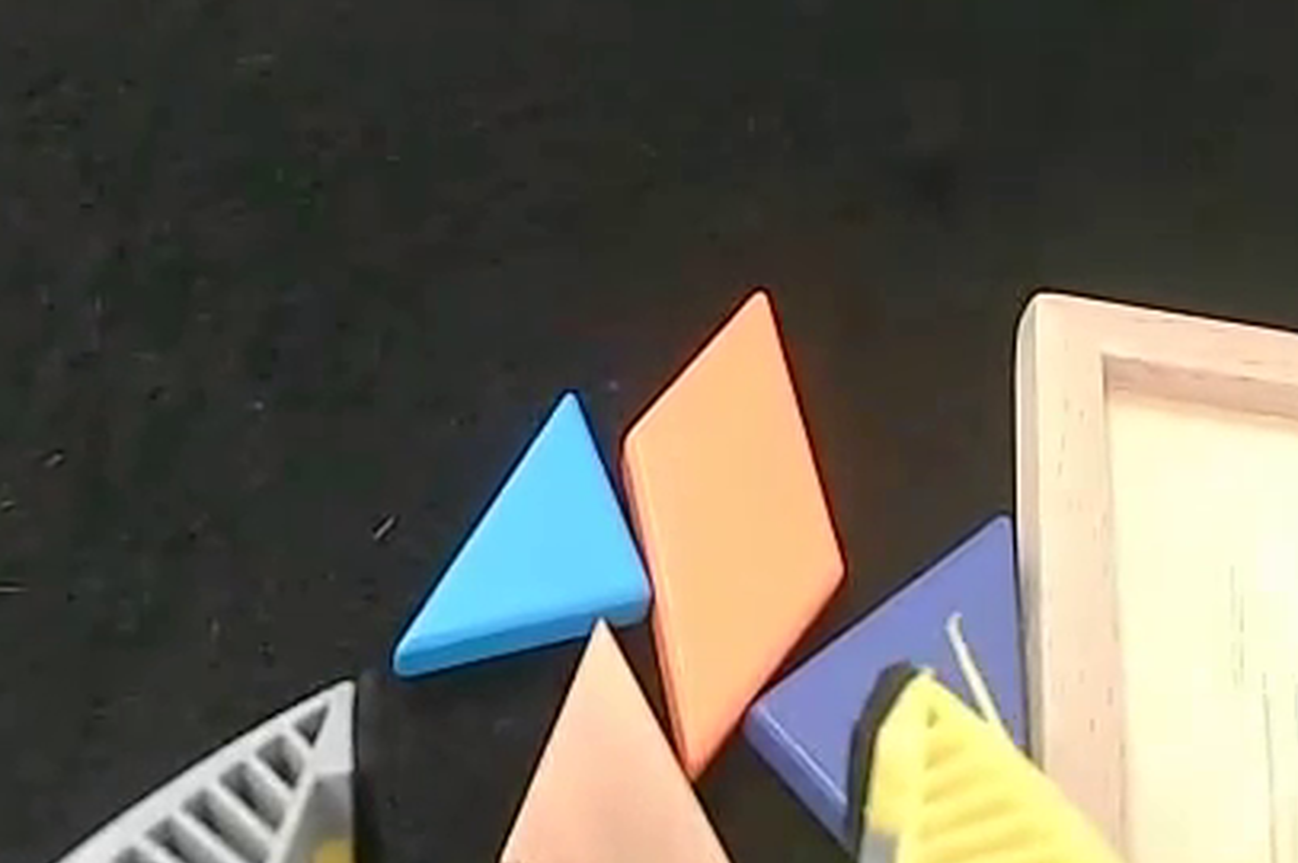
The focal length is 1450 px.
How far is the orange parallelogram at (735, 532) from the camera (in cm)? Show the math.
True size ≈ 2.5 cm
Opposite edges: (643, 551), (828, 515)
Size in the image = sqrt((828 - 643)^2 + (551 - 515)^2) = 188 px
Distance = focal length * true size / size in the image = 1450 * 2.5 / 188 = 19.3 cm
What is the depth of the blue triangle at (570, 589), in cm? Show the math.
True size ≈ 2.3 cm
Opposite edges: (473, 525), (626, 626)
Size in the image = sqrt((626 - 473)^2 + (626 - 525)^2) = 183 px
Distance = focal length * true size / size in the image = 1450 * 2.3 / 183 = 18.2 cm
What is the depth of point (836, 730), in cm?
17.8
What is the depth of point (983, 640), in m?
0.184
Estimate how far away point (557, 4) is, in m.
0.252
